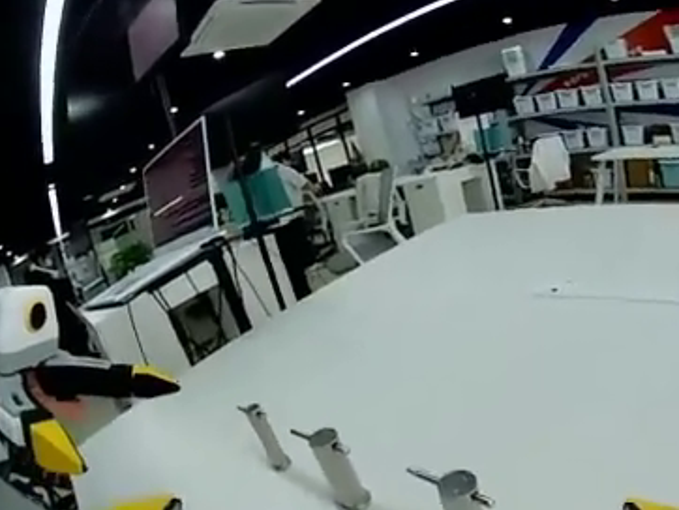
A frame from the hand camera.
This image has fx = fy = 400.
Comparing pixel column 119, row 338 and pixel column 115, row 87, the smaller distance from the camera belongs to pixel column 119, row 338.
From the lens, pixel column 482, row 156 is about 13.7 feet away.
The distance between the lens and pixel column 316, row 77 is 19.8 feet.
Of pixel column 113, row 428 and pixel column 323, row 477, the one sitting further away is pixel column 113, row 428.
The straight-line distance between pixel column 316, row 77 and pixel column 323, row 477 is 21.5 feet.
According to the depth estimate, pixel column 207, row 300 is 8.3 feet from the camera.
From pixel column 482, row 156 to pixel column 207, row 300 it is 10.7 feet.
